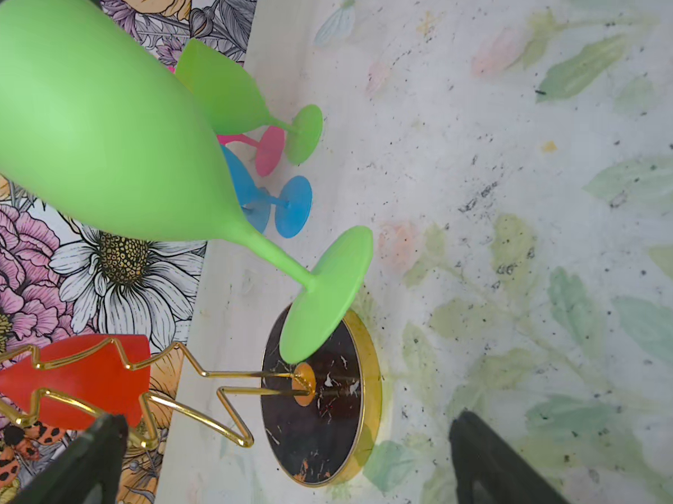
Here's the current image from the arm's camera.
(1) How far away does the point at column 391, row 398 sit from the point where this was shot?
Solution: 31.7 cm
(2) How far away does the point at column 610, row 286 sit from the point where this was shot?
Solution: 22.8 cm
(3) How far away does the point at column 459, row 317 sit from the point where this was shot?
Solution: 28.7 cm
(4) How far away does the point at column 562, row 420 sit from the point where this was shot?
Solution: 23.5 cm
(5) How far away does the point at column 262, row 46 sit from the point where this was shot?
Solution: 62.8 cm
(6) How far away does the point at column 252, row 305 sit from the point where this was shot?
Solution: 50.1 cm
